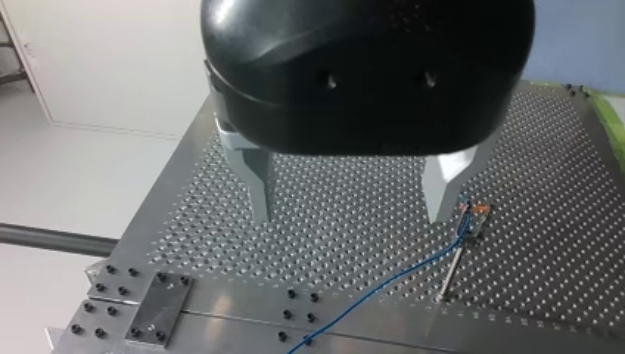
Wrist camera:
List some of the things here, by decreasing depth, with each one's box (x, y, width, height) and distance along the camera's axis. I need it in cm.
1. thin metal rod: [0, 224, 118, 34]; 67.0 cm
2. thin metal rod: [436, 246, 28, 55]; 53.0 cm

